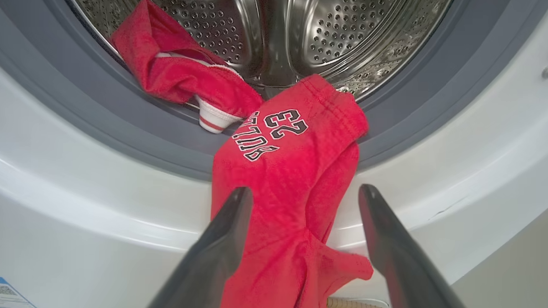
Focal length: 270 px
Need the farther of the surface at <285, 15> and the surface at <481, 117> from the camera. Format: JSON
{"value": "surface at <285, 15>"}
What's the straight distance from the surface at <166, 26> over to the surface at <285, 15>? Report lengths in centimetres. No need to be exact. Format: JSON
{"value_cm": 25}
Tell me how far into the scene the surface at <520, 71> sits, measured from the camera. Report lengths in centimetres. No need to be exact. Format: JSON
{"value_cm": 16}
